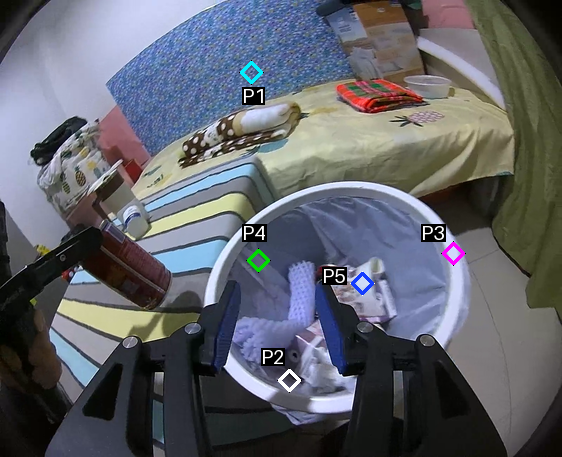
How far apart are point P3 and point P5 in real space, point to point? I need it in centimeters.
11.1cm
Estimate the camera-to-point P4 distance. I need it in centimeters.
27.4cm
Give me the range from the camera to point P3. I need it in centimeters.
13.4cm
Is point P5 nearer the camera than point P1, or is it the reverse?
point P5
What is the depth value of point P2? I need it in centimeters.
17.3cm
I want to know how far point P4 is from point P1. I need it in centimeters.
135.1cm
